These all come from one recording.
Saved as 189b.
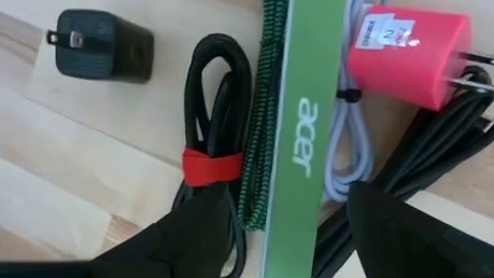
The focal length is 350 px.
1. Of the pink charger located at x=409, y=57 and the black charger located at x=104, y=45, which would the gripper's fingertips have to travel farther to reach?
the black charger
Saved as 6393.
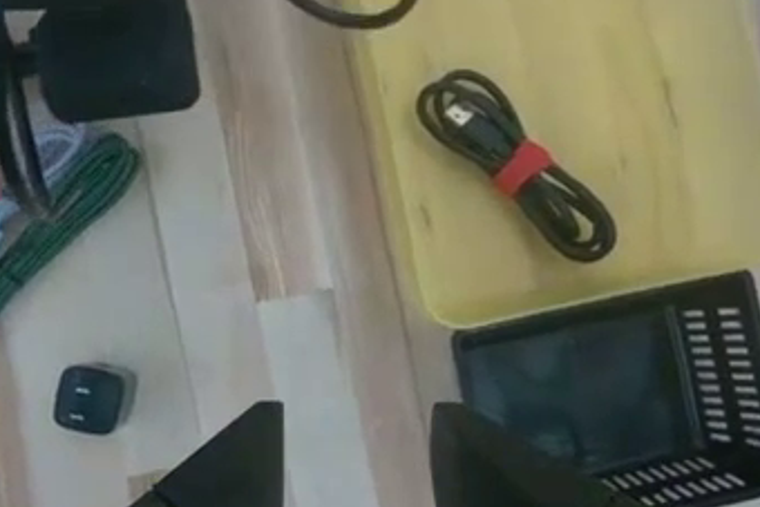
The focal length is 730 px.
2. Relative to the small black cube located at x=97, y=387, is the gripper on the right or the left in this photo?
right
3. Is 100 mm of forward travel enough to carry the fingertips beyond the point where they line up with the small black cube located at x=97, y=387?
no
